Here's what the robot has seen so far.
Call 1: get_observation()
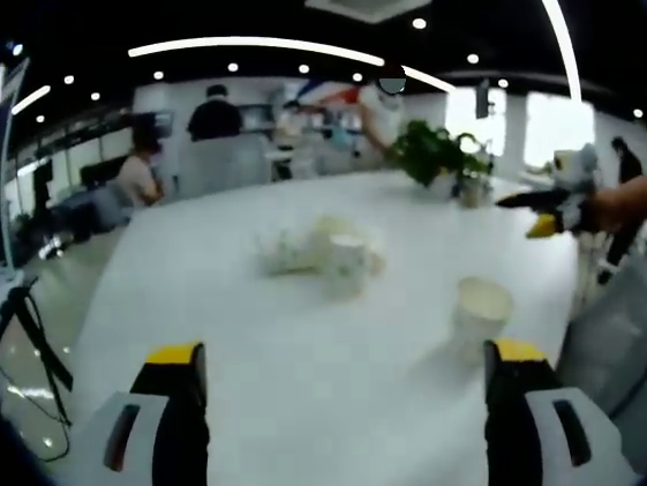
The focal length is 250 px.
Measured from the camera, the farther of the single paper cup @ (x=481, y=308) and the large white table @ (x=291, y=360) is the large white table.
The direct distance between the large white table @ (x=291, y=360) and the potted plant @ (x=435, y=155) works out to 77.0 cm.
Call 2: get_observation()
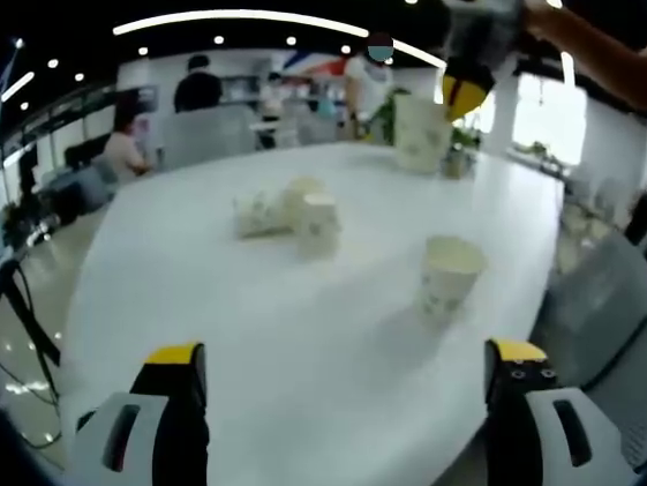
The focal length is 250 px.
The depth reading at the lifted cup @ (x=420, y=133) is 21.2 cm.
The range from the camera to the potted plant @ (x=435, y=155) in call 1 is 73.6 cm.
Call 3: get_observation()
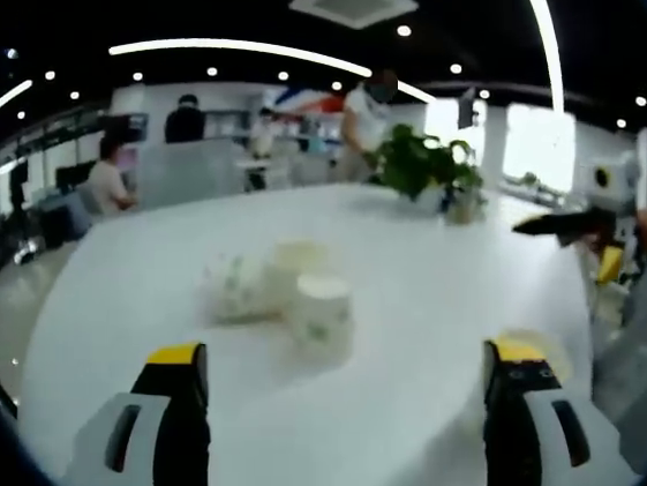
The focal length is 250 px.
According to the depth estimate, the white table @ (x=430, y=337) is 25.9 cm from the camera.
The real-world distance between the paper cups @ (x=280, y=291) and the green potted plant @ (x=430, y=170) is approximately 62.9 cm.
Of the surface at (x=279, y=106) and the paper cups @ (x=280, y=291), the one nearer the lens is the paper cups @ (x=280, y=291).
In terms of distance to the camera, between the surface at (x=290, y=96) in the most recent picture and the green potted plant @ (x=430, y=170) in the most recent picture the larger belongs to the surface at (x=290, y=96) in the most recent picture.
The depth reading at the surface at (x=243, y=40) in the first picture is 249.2 cm.
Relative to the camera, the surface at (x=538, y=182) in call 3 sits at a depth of 276.2 cm.
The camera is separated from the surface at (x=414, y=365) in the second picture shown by 20.4 cm.
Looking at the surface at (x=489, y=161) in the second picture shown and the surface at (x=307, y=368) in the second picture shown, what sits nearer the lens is the surface at (x=307, y=368) in the second picture shown.
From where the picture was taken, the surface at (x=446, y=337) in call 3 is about 25.6 cm away.
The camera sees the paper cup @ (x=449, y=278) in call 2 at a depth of 20.6 cm.
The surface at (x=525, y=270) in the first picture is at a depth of 37.6 cm.
